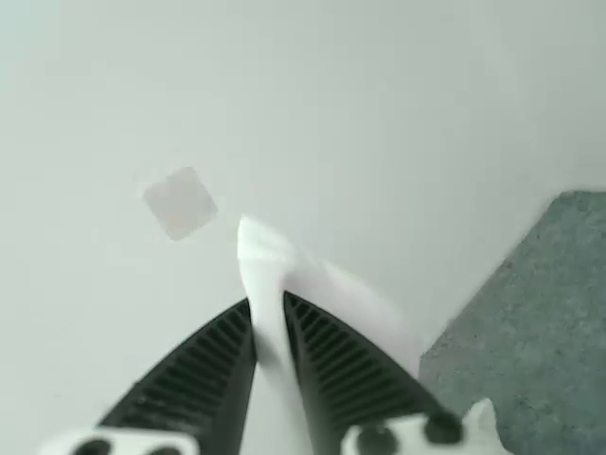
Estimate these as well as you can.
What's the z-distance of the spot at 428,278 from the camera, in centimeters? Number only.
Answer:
64.1
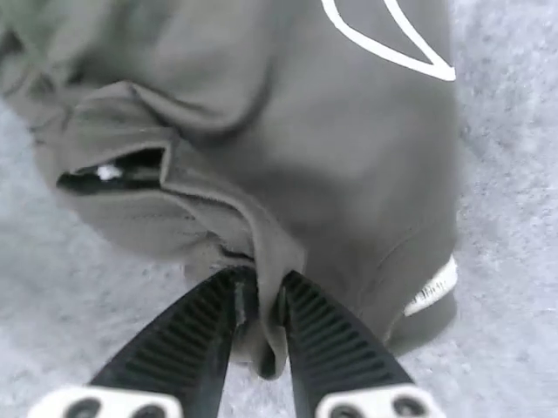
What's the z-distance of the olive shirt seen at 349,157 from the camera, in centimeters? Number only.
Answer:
15.1
